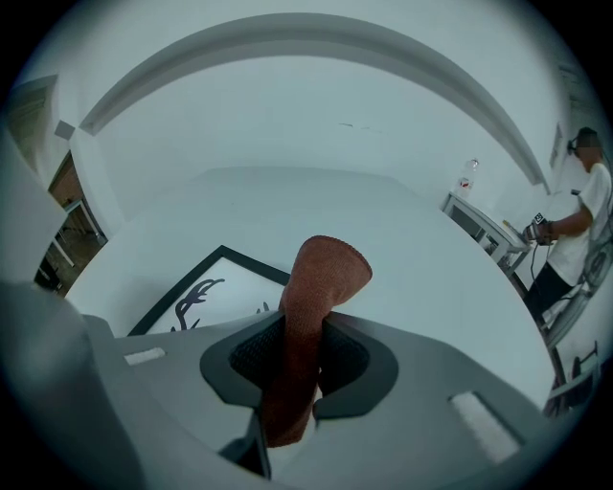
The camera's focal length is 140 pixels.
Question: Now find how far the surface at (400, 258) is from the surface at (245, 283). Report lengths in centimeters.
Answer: Estimated: 23.9 cm.

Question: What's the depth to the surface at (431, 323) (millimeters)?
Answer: Around 133 mm.

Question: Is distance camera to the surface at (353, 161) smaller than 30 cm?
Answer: no

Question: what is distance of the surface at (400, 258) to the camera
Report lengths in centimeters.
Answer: I'd say 21.8 cm.

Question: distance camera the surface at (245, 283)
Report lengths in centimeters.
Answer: Depth: 15.6 cm.

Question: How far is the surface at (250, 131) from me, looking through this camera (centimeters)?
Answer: It's roughly 60.0 cm from the lens.

